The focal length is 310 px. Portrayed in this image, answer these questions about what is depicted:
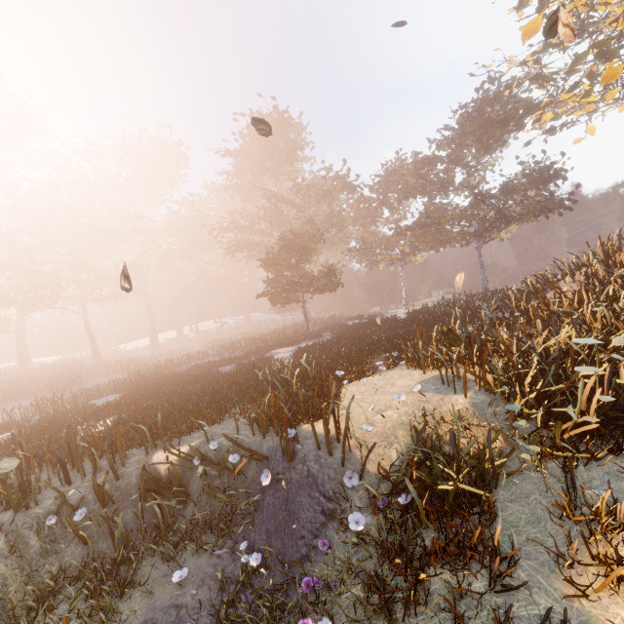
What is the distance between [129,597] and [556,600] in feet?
18.7

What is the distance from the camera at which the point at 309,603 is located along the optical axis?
3924 millimetres

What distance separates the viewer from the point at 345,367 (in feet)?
38.3

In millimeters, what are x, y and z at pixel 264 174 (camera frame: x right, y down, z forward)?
(-5987, -17466, 39500)

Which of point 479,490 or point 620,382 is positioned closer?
point 479,490

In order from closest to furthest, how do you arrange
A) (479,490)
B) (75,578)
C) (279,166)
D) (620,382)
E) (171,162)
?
(479,490), (75,578), (620,382), (279,166), (171,162)

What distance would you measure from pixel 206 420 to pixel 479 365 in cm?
763

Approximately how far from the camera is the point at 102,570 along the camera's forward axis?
5.54m

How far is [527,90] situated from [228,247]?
32.2 metres

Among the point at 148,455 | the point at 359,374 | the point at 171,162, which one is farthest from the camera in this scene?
the point at 171,162

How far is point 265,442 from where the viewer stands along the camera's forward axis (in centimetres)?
694

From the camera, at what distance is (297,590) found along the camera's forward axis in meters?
3.84

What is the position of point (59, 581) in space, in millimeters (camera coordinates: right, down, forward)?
(-4566, 4884, 5652)

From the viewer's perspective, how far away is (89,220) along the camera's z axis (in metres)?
40.4

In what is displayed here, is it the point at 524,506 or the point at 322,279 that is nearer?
the point at 524,506

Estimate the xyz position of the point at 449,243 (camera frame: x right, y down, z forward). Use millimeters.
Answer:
(16955, -8448, 38344)

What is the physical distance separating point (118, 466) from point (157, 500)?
1.70 meters

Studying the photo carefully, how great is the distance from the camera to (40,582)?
5.59 metres

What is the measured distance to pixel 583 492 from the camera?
4098mm

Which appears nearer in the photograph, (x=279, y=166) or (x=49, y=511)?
(x=49, y=511)

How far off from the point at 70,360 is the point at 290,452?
64163 mm

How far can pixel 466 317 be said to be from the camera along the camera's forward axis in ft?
49.8

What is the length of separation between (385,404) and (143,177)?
55066 millimetres
